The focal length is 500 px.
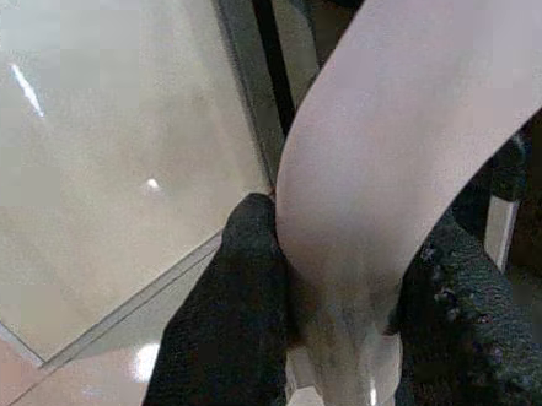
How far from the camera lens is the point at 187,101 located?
82.6 centimetres

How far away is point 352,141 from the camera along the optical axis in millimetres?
62

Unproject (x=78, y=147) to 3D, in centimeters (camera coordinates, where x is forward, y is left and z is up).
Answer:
(75.1, 28.8, 8.3)

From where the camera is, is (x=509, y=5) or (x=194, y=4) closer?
(x=509, y=5)

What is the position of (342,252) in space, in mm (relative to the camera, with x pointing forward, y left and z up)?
(70, -10, -7)

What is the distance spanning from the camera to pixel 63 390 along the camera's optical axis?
85.9 centimetres

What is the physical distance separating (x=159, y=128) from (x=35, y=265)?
0.29m

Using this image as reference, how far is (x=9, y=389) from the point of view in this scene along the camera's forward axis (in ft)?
2.88

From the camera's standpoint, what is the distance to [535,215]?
710 mm

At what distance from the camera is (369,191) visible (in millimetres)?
63

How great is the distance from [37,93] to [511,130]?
72.8cm

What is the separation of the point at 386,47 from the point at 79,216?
814mm

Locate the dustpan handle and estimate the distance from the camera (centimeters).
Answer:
[444,125], 5.9 centimeters

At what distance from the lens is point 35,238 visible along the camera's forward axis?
30.75 inches

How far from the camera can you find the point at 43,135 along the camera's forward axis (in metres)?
0.71

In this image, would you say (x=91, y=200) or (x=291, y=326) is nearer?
(x=291, y=326)

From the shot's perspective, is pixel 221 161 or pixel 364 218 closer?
pixel 364 218

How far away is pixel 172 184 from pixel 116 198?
0.10 m
